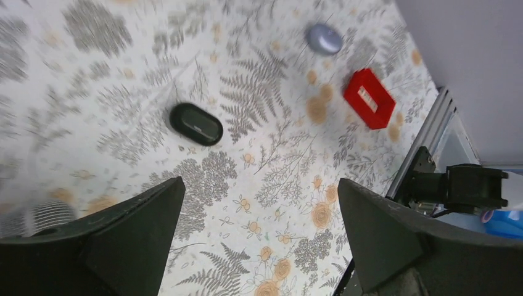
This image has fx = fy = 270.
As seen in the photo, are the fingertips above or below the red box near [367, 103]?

Below.

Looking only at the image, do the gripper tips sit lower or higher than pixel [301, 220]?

Higher.

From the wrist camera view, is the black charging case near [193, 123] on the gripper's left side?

Yes.

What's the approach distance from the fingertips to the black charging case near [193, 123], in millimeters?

About 139 millimeters.

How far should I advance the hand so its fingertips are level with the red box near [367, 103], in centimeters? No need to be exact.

About 32 centimeters.

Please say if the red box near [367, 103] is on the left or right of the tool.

Right.

